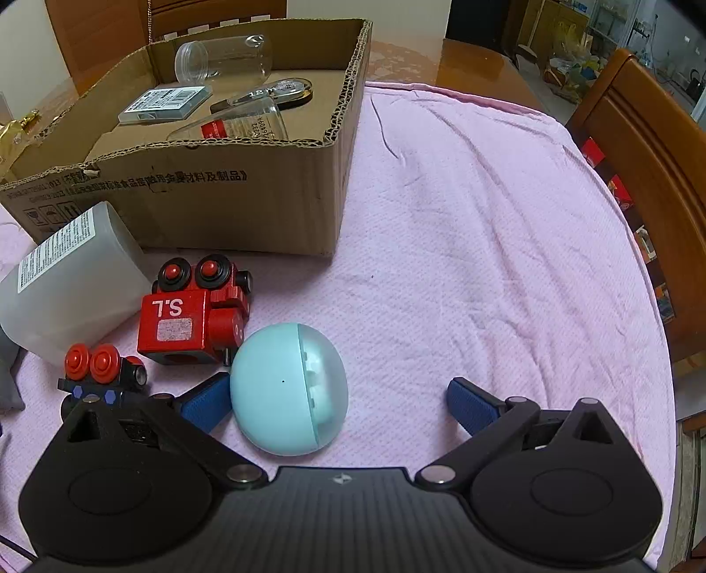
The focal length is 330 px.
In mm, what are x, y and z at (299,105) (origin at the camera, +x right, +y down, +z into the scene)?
(-36, -161, 232)

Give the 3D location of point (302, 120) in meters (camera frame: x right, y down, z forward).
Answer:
(-0.032, -0.139, 0.221)

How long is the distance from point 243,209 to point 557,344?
179 millimetres

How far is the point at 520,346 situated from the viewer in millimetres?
155

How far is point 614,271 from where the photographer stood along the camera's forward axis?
0.180 metres

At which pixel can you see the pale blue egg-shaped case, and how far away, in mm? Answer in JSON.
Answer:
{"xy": [288, 389], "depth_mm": 119}

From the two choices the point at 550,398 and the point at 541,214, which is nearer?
the point at 550,398

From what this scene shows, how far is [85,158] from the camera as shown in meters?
0.210

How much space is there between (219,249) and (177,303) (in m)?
0.048

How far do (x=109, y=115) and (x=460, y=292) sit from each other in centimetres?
35.0

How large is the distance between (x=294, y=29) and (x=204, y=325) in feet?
0.978

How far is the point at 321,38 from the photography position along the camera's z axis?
0.807 ft

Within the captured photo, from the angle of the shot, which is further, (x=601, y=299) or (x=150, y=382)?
(x=601, y=299)

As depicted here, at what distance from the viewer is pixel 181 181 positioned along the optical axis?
0.414 ft

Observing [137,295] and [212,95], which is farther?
[212,95]

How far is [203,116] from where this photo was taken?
0.763ft

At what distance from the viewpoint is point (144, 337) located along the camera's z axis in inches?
5.09

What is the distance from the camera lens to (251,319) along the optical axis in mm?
163
